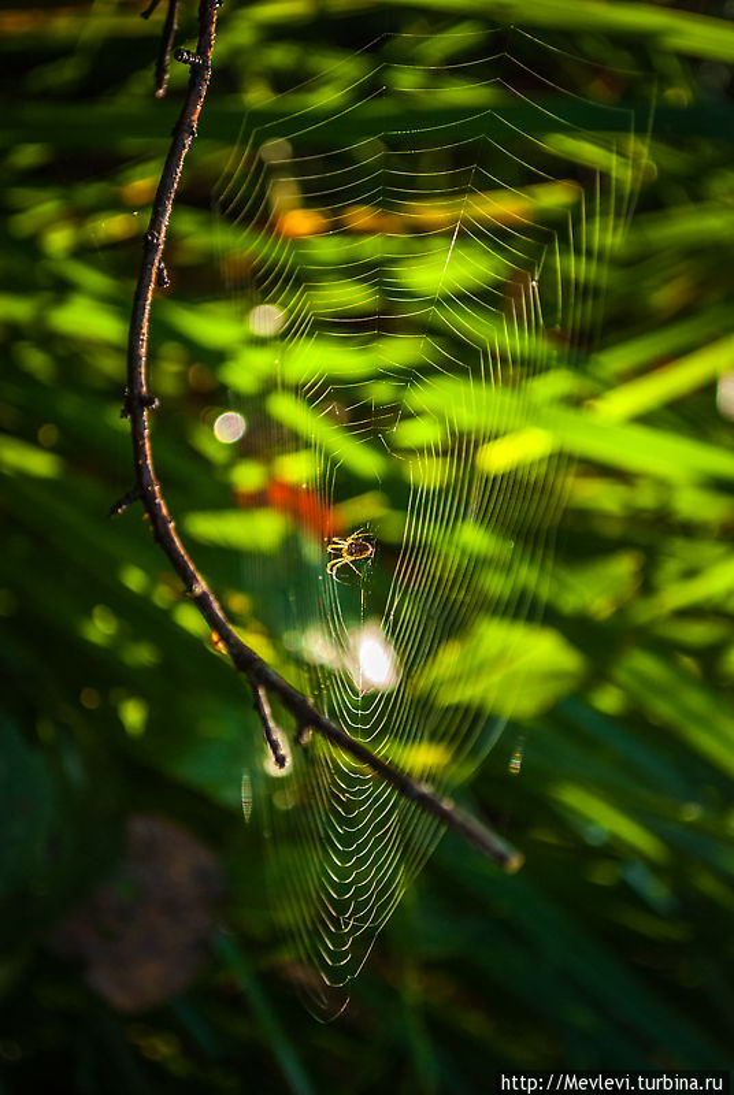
the thin twig at (x=270, y=726) real-world length ... 2.6 cm
